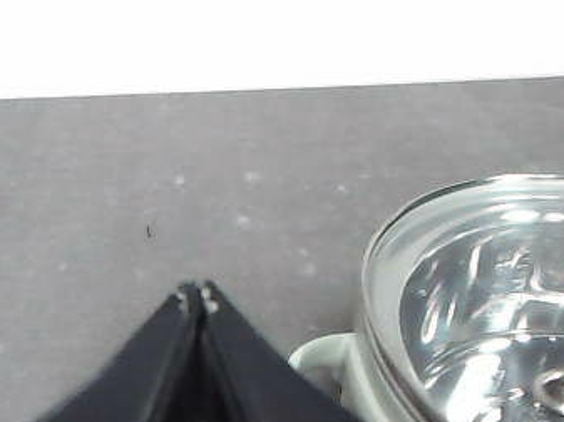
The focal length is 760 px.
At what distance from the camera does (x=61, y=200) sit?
625 millimetres

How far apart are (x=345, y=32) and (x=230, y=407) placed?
773 mm

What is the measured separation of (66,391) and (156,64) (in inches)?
17.50

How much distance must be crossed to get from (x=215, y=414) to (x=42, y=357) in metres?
0.400

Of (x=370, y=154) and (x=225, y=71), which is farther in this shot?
(x=225, y=71)

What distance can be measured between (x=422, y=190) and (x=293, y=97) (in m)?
0.209

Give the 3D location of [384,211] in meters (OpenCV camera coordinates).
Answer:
(0.082, 0.000, 0.630)

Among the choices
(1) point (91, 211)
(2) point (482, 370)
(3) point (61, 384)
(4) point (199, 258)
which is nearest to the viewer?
(2) point (482, 370)

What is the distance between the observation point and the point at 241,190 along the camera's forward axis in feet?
2.137

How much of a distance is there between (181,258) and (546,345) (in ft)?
0.851

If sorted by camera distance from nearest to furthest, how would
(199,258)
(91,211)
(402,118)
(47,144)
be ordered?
(199,258)
(91,211)
(47,144)
(402,118)

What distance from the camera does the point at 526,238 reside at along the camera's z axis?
0.406m

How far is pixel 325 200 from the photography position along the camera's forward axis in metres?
0.641

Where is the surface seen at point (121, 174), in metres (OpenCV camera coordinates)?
(-0.142, -0.031, 0.663)

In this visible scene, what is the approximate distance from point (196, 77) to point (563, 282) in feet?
1.673

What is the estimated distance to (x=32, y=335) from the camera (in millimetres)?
489

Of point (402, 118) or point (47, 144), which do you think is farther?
point (402, 118)

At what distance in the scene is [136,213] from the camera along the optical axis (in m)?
0.615

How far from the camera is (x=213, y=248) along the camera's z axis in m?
0.578

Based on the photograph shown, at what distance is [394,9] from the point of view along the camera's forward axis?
827 mm

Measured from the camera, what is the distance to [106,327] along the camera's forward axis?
50.0cm

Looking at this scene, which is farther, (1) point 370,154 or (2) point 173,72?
(2) point 173,72

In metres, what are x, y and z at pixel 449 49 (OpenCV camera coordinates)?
(0.186, -0.181, 0.864)
